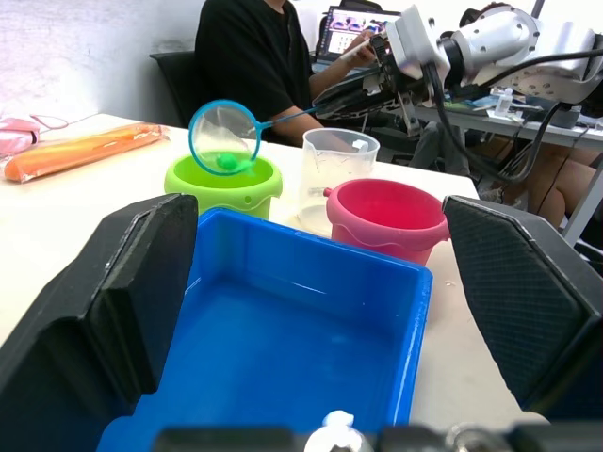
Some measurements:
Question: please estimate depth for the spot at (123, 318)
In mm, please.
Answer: About 60 mm.

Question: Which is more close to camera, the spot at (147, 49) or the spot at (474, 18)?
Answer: The spot at (474, 18).

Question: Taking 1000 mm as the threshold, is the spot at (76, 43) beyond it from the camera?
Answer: No.

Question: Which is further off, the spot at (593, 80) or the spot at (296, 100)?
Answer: The spot at (296, 100).

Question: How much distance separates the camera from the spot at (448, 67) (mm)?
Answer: About 318 mm.

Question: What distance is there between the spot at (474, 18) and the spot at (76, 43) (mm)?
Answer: About 768 mm.

